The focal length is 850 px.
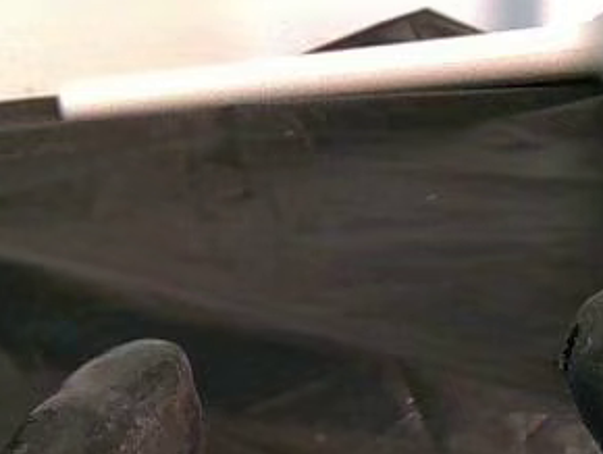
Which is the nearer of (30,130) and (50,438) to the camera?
(50,438)

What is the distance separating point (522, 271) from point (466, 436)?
12.9cm

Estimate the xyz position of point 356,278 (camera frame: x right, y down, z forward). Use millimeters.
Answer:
(24, 22, 360)

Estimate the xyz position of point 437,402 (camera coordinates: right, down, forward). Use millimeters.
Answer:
(45, 58, 274)

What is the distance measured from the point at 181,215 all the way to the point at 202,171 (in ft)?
0.195

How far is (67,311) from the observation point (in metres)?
0.323

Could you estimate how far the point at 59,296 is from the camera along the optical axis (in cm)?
33.4

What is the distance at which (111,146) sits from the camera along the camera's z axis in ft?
1.618

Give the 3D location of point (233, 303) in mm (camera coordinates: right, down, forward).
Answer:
(-26, 30, 335)

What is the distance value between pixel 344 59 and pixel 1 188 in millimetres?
236

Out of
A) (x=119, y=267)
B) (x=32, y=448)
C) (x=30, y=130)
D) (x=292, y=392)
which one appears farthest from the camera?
(x=30, y=130)

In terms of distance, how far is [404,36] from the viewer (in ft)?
1.846

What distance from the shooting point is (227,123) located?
525mm

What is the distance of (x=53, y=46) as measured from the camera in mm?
512

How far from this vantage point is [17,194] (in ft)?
1.414

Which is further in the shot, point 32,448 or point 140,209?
point 140,209

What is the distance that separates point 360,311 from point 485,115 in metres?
0.229

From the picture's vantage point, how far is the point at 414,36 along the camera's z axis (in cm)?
56.3

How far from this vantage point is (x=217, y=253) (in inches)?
15.04

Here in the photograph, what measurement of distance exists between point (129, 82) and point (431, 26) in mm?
201

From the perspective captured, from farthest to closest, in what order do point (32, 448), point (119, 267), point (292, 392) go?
point (119, 267) → point (292, 392) → point (32, 448)

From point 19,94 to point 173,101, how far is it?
3.61 inches
